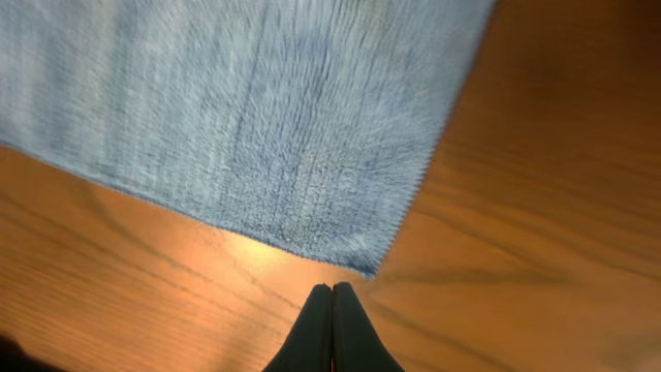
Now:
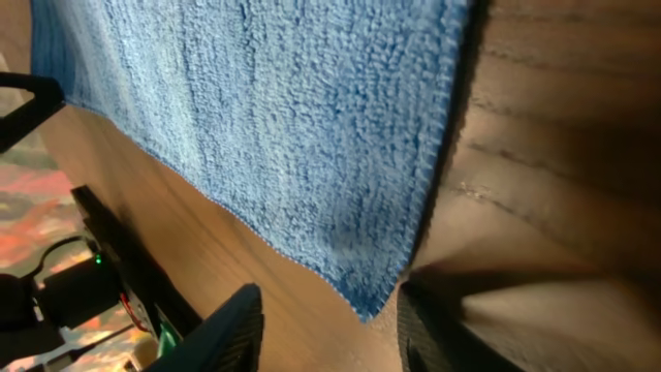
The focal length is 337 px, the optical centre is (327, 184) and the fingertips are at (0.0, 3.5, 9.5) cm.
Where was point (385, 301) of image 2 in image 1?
[379, 267]
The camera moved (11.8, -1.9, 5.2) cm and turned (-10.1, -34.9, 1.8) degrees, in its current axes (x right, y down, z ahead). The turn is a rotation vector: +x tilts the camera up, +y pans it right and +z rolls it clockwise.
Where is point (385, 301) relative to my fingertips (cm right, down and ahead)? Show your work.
Same point in image 1: (379, 267)
Lens distortion: small
Without the rotation = (379, 267) rotated by (10.1, 34.9, -1.8) degrees = (645, 216)
Disparity in x = 645 - 385 = 260 px
Pixels from centre = 645 - 327 = 318 px
Depth = (focal length * move right - pixels from centre * move ahead) / disparity = (337 * 11.8 - 318 * 5.2) / 260 = (3976.6 - 1653.6) / 260 = 2323 / 260 = 8.9 cm
Right of the camera = (x - centre x) * depth / focal length = (385 - 327) * 8.9 / 337 = 1.5 cm
Down from the camera = (y - centre y) * depth / focal length = (301 - 184) * 8.9 / 337 = 3.1 cm
Offset = (right, down, depth) - fingertips = (1.5, 3.1, 8.9) - (0.0, 3.5, 9.5) = (1.5, -0.4, -0.6) cm
Would the fingertips close on that exact spot? yes
